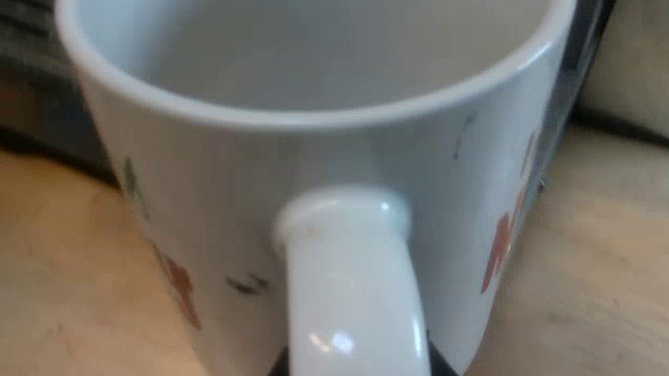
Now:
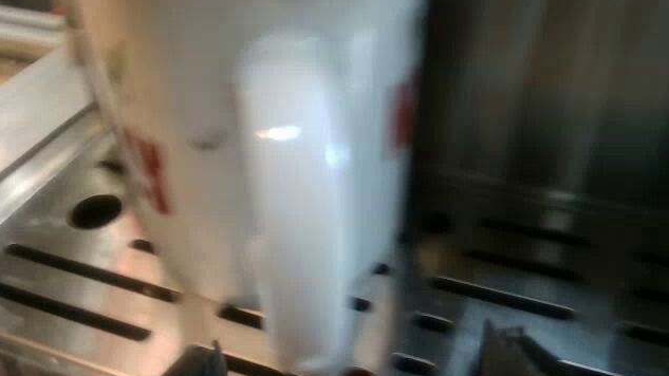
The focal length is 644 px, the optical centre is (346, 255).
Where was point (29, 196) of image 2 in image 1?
out of view
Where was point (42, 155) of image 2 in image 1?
out of view
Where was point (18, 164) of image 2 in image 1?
out of view
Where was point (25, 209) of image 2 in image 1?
out of view
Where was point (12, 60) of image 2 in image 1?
out of view
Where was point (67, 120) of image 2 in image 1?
out of view
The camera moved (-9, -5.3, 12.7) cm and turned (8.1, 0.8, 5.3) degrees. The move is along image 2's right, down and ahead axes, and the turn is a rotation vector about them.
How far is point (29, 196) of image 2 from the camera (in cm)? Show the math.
Match in image 1: out of view, so can't triangulate
Estimated depth: about 23.6 cm
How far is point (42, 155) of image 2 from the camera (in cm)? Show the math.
Match in image 1: out of view, so can't triangulate
Estimated depth: about 26.0 cm
